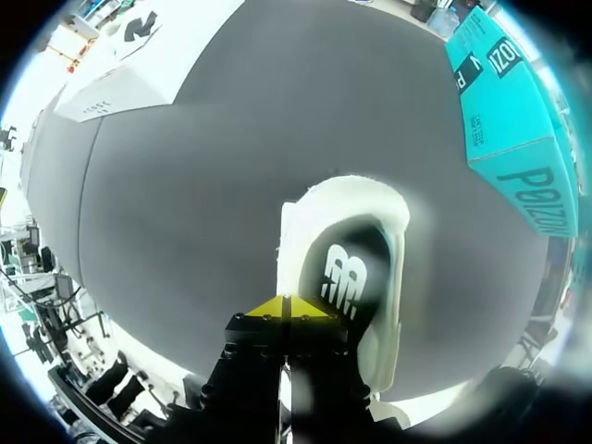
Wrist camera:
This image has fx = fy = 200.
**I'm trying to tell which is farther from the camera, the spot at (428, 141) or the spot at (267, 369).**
spot at (428, 141)

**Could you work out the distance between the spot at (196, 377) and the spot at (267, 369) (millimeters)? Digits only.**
277

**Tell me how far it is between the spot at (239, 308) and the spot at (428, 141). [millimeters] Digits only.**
295

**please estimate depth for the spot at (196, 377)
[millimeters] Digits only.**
207

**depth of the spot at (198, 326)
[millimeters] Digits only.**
200

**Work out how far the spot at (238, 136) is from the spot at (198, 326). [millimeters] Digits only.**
230

